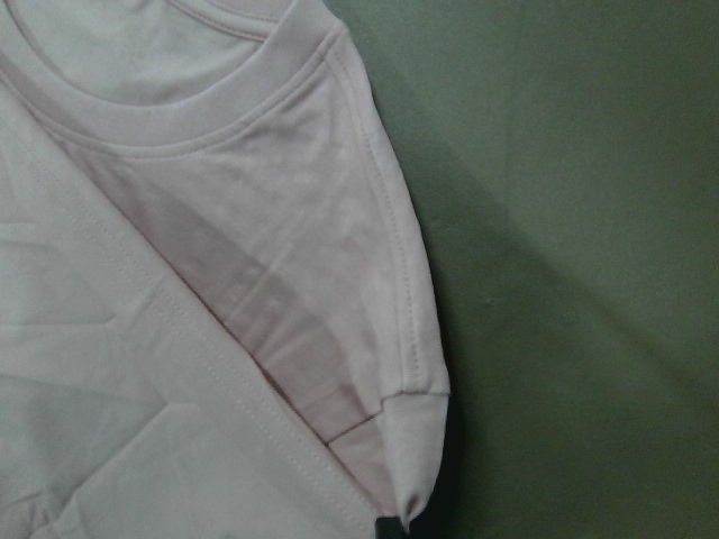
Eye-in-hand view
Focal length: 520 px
Prompt: The surface at (527, 173) is how far from the camera? Roughly is fine.
Response: around 19 cm

Prompt: How far does the camera sit from the surface at (57, 167)? Roughly is fine.
Response: around 21 cm

Prompt: Tell me how far into the scene the surface at (449, 246) sits, measured from the camera. Roughly is fine.
Response: around 19 cm

Prompt: quick check: the surface at (693, 436) or the surface at (56, 76) closer to cam?
Response: the surface at (693, 436)

